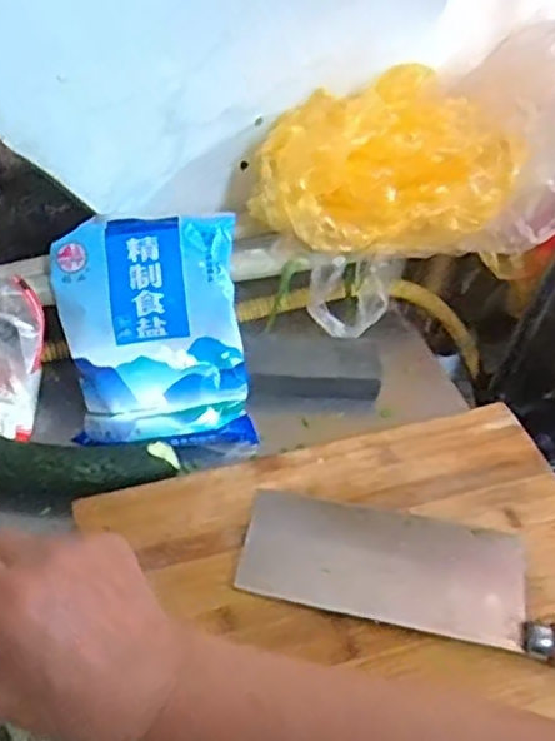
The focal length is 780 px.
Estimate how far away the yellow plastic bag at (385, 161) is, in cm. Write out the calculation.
Endpoints: (252, 163), (522, 163)
Physical span ≈ 21.9 cm
Span in pixels = 522 - 252 = 270 px
Depth = focal length × physical span / span in pixels = 780 × 21.9 / 270 = 63.3 cm
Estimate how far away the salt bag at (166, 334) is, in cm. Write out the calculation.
Endpoints: (174, 215), (174, 444)
Physical span ≈ 18.0 cm
Span in pixels = 444 - 215 = 229 px
Depth = focal length × physical span / span in pixels = 780 × 18.0 / 229 = 61.3 cm
